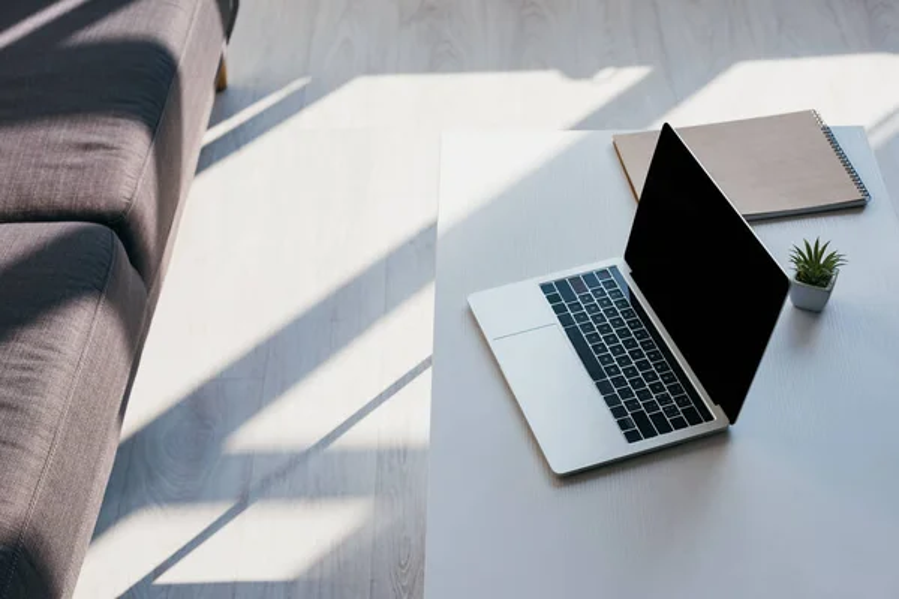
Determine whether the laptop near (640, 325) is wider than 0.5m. No
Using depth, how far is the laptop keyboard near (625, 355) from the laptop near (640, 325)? 0.05m
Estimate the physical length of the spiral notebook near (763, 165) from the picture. 0.33m
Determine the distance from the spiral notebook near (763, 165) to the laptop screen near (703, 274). 0.34m
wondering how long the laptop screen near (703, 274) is 0.33m
